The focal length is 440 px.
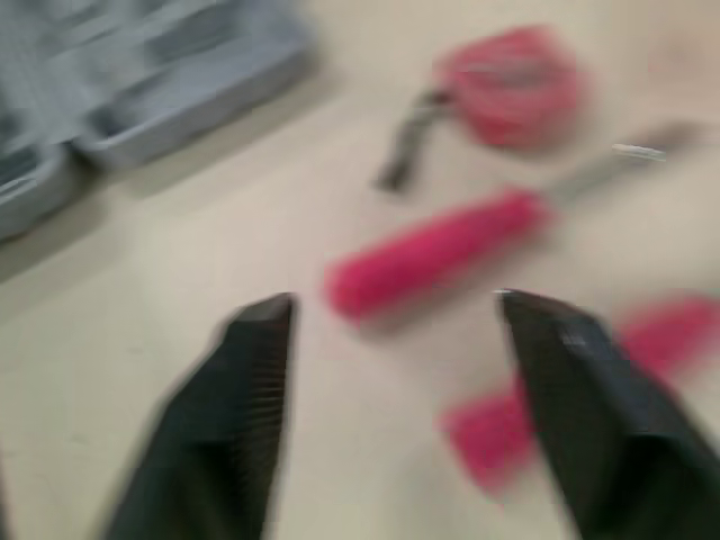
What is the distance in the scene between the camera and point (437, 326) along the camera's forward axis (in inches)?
6.10

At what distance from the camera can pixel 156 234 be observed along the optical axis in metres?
0.185

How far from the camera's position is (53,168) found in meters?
0.182

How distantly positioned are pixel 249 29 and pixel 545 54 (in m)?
0.151

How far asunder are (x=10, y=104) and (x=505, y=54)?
0.776ft

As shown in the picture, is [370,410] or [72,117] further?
[72,117]

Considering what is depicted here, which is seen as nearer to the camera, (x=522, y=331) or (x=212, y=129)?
(x=522, y=331)

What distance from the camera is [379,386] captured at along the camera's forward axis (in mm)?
146

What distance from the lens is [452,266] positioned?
159 mm

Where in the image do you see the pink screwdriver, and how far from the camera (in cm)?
[439,253], 15.7 cm

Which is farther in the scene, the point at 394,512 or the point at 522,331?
the point at 394,512

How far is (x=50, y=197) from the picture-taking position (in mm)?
185

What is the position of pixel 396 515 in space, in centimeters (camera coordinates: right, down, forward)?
(1.0, 7.1, 12.7)

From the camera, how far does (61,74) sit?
21.8cm

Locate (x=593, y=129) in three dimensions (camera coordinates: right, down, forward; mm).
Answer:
(99, -60, 188)

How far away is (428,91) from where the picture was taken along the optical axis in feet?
0.685

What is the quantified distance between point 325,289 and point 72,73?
179 millimetres
